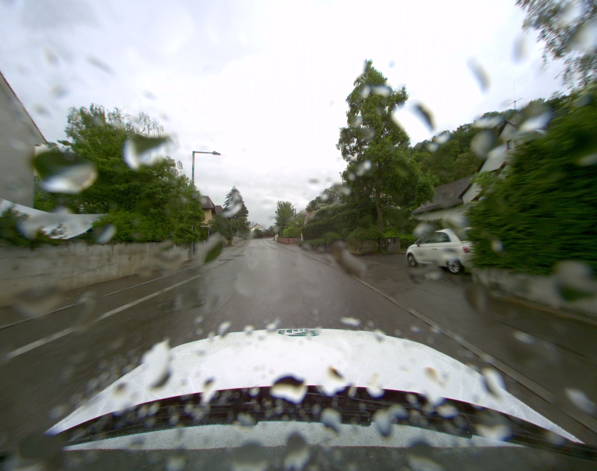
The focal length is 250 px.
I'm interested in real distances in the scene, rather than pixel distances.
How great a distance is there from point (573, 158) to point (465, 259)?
10.9 ft

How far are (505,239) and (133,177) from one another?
44.2ft

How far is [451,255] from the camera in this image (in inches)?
337

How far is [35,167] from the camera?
10.6 meters

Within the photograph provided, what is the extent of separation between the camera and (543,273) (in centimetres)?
478

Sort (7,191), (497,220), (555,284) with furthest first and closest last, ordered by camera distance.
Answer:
(7,191)
(497,220)
(555,284)

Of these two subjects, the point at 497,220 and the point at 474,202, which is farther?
the point at 474,202

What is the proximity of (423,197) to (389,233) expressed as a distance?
5.59m

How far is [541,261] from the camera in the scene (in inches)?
192

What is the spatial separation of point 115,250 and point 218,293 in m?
5.56

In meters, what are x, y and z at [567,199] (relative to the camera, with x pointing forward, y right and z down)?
(4.20, 4.46, -0.59)

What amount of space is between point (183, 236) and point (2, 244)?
1190 centimetres

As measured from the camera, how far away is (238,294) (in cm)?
680

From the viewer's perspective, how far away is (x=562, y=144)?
3780mm

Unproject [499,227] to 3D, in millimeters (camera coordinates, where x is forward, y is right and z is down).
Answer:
(5457, 4365, -161)

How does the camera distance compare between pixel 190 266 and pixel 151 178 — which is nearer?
pixel 151 178

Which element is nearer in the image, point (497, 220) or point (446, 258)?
point (497, 220)

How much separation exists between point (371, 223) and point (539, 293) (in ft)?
59.3

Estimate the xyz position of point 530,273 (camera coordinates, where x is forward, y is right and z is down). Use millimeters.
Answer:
(5044, 4641, 752)

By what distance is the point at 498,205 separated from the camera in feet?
19.0

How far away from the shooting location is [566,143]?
12.3ft

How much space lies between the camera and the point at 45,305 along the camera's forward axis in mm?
6172

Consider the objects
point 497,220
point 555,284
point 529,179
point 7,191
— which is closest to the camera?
point 555,284
